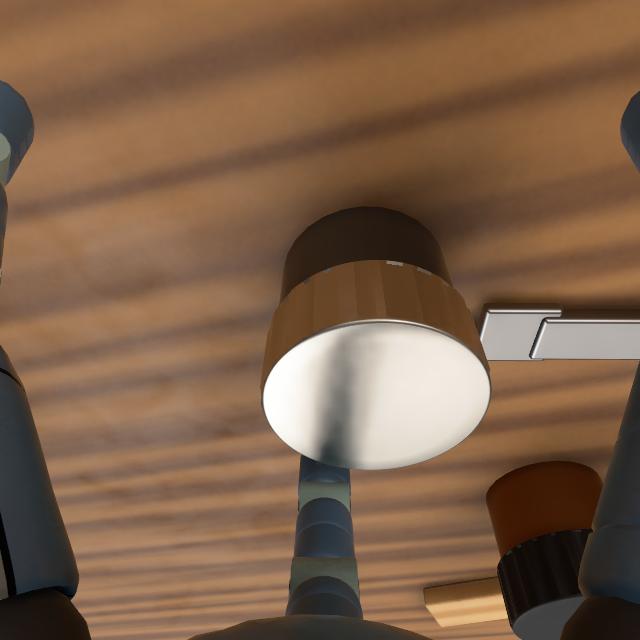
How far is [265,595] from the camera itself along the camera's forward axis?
14.86 inches

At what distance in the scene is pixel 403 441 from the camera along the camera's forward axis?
5.95 inches

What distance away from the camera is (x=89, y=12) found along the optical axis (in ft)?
0.434

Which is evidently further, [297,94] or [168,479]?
[168,479]

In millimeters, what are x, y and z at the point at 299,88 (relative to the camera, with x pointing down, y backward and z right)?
(-66, -144, -6)

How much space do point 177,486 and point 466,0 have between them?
0.260 m

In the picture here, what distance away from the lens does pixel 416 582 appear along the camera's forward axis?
35.9 cm

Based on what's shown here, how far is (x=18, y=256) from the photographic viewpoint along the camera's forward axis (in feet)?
0.599

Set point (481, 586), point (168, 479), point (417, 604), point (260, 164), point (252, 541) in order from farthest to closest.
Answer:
point (417, 604), point (481, 586), point (252, 541), point (168, 479), point (260, 164)

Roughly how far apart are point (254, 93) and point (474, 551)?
307 mm

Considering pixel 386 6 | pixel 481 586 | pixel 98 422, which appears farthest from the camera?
pixel 481 586

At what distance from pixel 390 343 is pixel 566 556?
167mm

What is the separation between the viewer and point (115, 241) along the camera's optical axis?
0.584 feet

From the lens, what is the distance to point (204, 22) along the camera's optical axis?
0.438 feet

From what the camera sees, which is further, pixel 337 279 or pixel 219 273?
pixel 219 273

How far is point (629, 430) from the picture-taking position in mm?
62

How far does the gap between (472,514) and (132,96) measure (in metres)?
0.276

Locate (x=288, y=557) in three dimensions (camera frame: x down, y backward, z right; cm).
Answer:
(15.9, -33.6, -2.1)

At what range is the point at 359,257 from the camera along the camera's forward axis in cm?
14.5

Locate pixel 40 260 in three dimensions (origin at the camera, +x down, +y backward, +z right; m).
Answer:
(-0.022, -0.184, -0.102)

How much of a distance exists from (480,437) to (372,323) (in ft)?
0.510

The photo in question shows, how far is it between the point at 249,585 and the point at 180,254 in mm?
285

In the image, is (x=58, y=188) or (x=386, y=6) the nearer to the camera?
(x=386, y=6)
